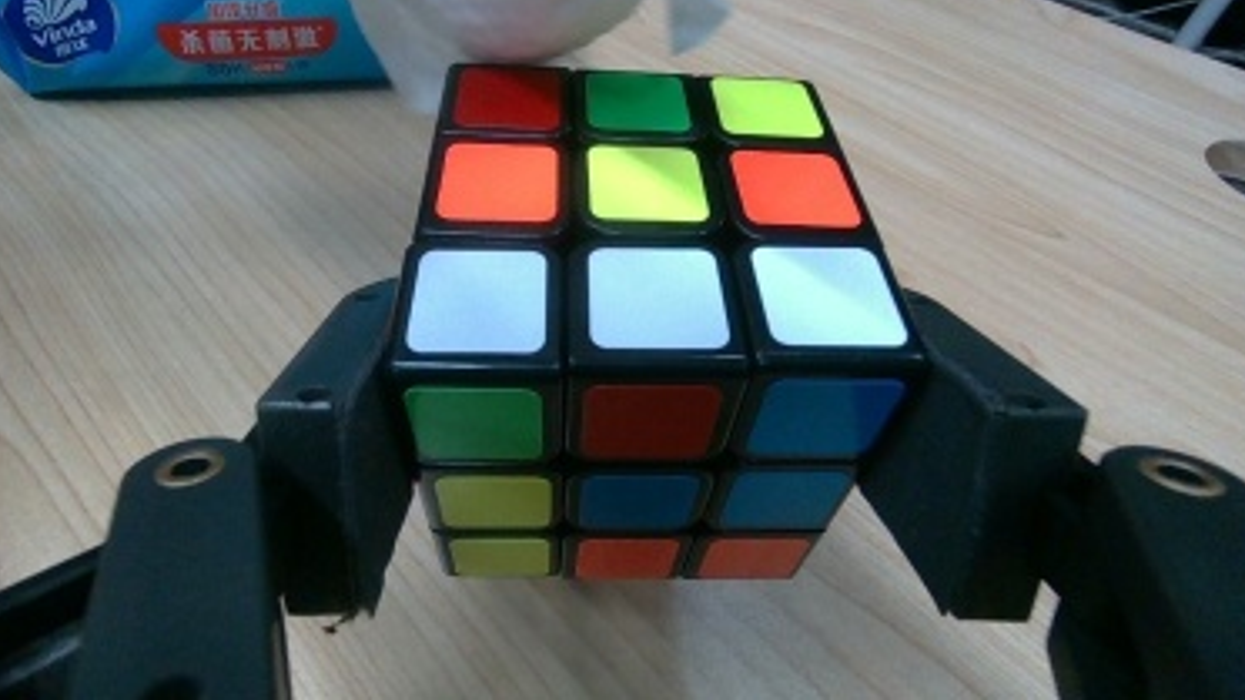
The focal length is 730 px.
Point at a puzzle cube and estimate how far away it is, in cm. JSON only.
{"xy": [654, 313], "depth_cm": 7.6}
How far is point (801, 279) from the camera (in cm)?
8.0
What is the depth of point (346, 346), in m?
0.077
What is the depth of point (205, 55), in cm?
25.6
